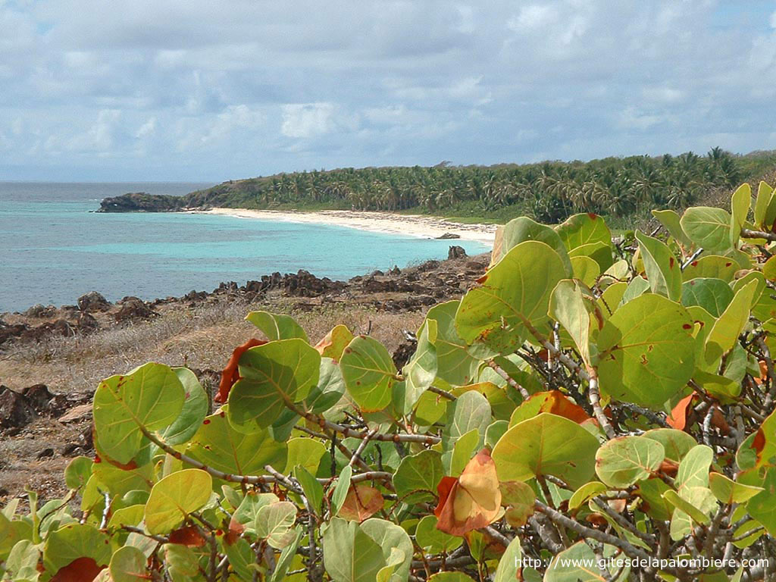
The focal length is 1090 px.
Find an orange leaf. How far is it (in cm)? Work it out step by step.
Pixel: (470, 497)
Endpoints: (449, 533), (492, 459)
Size in pixels = sqrt((492 - 449)^2 + (533 - 459)^2) = 86 px
True size: about 11.7 cm
Distance = focal length * true size / size in pixels = 1090 * 11.7 / 86 = 148.3 cm
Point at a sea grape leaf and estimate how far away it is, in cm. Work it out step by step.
Pixel: (511, 298)
Endpoints: (470, 344), (552, 249)
Size in pixels = sqrt((552 - 470)^2 + (344 - 249)^2) = 125 px
True size: about 17.2 cm
Distance = focal length * true size / size in pixels = 1090 * 17.2 / 125 = 150.0 cm
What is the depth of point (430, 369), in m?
1.507
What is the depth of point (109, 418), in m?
1.501
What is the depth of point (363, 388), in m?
1.509
